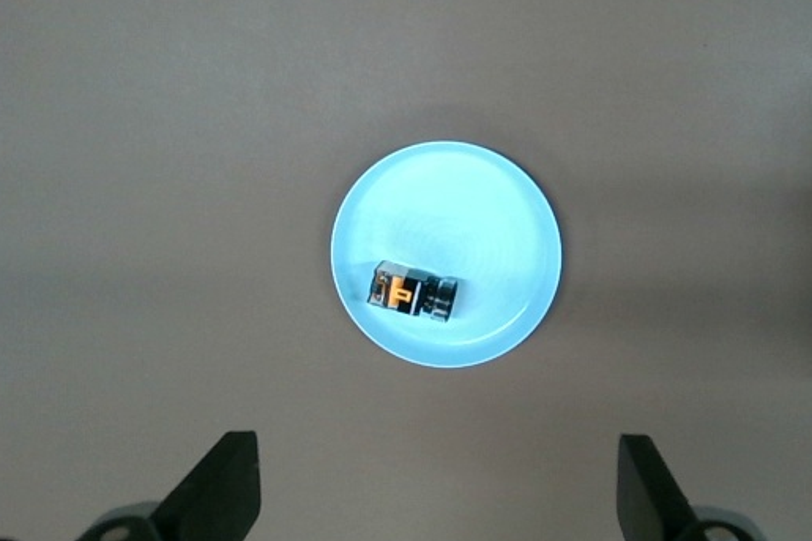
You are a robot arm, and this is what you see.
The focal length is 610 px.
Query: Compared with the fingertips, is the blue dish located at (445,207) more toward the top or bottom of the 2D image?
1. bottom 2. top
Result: 2.
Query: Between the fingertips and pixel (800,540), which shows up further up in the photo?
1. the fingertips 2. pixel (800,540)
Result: 1.
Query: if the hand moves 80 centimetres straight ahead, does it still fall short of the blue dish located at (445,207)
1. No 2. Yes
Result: 1.
